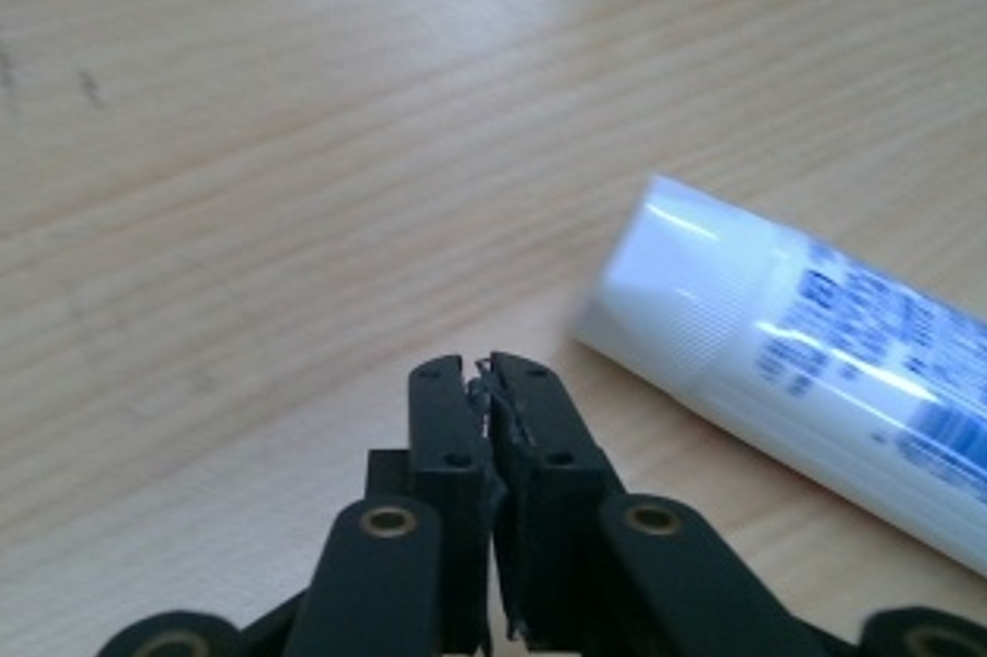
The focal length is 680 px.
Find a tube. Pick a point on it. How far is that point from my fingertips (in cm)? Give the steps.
Where the fingertips would meet: at (464, 419), depth ≈ 11.4 cm
Tube: at (843, 381), depth ≈ 11.7 cm
Ahead = object depth − fingertip depth = 11.7 − 11.4 = 0.3 cm
Right of the fingertips ≈ 6.6 cm
Down from the fingertips ≈ -0.6 cm
Distance = √(ahead² + right² + down²) = √(0.3² + 6.6² + (-0.6)²) = 6.6 cm
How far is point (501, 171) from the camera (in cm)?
18.0
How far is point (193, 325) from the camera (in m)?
0.16
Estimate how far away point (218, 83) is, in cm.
19.3
